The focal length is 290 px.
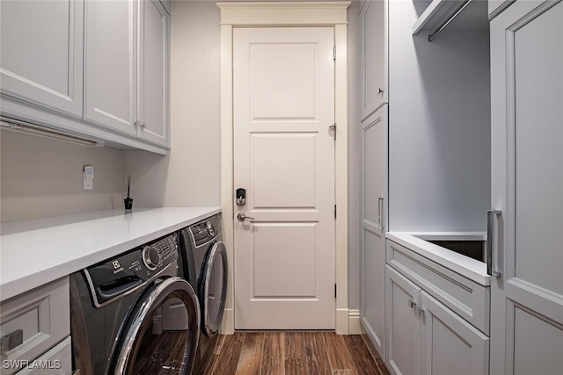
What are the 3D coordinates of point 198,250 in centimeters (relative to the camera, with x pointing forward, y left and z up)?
(150, 43, -33)

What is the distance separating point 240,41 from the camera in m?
2.16

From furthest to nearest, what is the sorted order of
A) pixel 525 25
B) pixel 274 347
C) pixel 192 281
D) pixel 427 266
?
pixel 274 347 → pixel 192 281 → pixel 427 266 → pixel 525 25

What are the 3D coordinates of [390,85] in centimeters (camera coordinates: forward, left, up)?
(157, -59, 56)

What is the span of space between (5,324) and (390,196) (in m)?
1.52

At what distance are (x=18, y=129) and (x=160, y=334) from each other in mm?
873

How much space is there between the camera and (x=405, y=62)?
1559 mm

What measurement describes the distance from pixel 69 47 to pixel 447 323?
1.76m

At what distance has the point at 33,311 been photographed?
0.55 metres

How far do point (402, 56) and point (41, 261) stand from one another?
174cm

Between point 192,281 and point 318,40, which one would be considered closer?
point 192,281

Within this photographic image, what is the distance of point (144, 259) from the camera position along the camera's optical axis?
924 millimetres

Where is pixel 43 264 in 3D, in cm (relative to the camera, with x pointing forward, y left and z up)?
(59, 49, -16)

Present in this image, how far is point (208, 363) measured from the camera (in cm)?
176

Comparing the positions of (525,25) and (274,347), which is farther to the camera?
(274,347)

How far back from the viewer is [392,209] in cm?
156

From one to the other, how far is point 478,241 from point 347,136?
1.10 metres

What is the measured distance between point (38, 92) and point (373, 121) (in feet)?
5.31

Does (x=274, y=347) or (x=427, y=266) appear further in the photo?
(x=274, y=347)

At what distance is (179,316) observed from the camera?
114 centimetres

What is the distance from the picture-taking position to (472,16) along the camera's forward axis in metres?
1.40

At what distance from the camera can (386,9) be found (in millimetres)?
1584

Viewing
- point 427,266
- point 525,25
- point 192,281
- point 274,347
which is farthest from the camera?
point 274,347
